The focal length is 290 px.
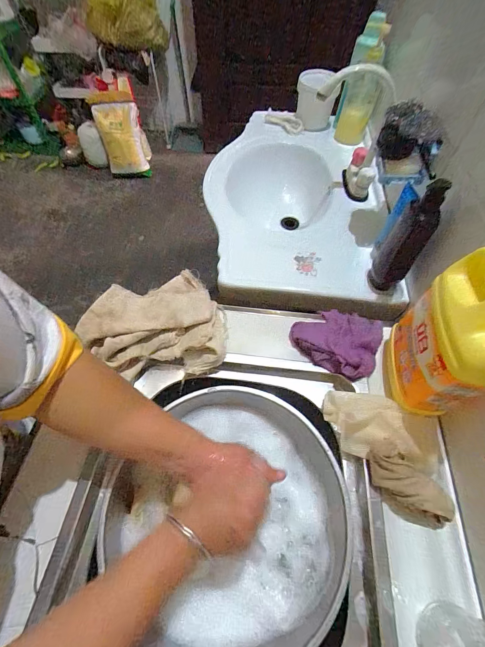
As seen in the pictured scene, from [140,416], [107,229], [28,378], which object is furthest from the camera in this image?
[107,229]

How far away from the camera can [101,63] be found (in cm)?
176.6

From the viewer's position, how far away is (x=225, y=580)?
1.285 ft

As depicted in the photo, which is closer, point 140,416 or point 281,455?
point 140,416

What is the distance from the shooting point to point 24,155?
213.7 cm

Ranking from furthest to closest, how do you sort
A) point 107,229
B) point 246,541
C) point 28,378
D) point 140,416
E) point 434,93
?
point 107,229
point 434,93
point 140,416
point 246,541
point 28,378

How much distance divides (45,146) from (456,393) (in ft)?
9.300

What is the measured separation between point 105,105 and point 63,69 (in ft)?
1.519

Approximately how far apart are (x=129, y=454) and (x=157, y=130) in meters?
2.555

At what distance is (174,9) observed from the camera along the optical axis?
1405 millimetres

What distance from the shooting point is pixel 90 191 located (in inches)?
78.38

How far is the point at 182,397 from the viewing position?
0.462m

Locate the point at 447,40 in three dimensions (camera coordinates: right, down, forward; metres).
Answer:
(0.519, -0.718, 0.736)

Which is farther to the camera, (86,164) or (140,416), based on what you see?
(86,164)

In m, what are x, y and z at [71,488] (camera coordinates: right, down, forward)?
(-0.225, 0.218, 0.383)

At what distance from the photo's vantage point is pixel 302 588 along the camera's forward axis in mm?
388

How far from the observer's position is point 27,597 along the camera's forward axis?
1.072ft

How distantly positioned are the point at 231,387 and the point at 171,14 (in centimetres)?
190.6

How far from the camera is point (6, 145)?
2081 mm

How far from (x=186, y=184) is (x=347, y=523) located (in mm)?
2214

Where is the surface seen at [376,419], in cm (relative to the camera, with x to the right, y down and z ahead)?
(18.3, 13.2, 39.7)

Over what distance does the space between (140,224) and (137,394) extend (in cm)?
171.6
